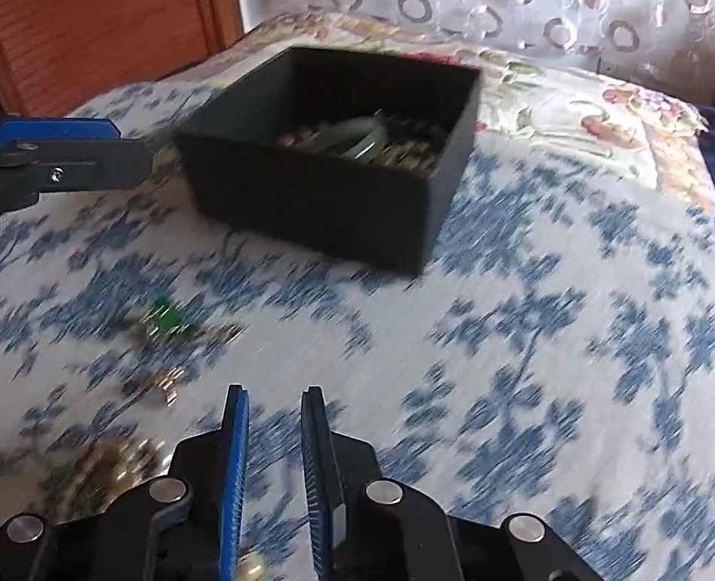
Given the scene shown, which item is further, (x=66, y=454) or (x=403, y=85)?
(x=403, y=85)

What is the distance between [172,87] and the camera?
1.246 ft

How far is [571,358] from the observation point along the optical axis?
17.9cm

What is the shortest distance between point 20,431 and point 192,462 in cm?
12.7

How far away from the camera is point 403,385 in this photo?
6.83 inches

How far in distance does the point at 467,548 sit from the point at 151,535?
55mm

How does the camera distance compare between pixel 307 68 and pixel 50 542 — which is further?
pixel 307 68

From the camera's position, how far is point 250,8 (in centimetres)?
203.6

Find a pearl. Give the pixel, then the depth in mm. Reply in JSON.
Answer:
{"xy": [249, 572], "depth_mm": 125}

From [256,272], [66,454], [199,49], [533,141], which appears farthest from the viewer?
[199,49]

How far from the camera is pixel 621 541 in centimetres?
12.7

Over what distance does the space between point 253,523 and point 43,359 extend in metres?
0.128

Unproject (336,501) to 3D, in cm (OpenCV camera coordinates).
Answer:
(-0.3, 3.8, 7.7)

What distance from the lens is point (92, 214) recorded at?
0.250 m

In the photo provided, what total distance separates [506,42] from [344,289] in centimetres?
202.1

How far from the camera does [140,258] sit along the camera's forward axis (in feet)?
0.729

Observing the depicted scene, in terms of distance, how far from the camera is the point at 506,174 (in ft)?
0.875

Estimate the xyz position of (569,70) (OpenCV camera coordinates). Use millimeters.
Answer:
(633, -609, 1117)
